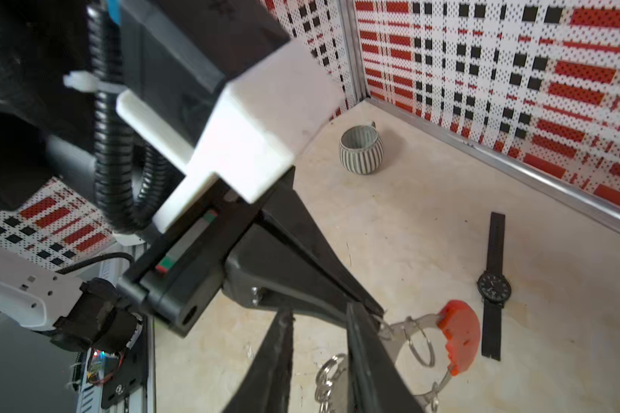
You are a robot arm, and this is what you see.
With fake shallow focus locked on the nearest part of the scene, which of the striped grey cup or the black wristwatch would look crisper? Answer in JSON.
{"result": "the black wristwatch"}
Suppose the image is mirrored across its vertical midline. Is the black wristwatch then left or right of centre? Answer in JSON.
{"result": "left"}
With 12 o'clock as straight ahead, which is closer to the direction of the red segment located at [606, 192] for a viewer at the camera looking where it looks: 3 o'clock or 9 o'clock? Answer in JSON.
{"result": "3 o'clock"}
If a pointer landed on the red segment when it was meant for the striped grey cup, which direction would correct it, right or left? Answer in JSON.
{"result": "left"}
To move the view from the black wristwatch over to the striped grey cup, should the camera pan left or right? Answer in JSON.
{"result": "left"}
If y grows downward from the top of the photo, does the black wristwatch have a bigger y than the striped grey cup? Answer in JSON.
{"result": "yes"}
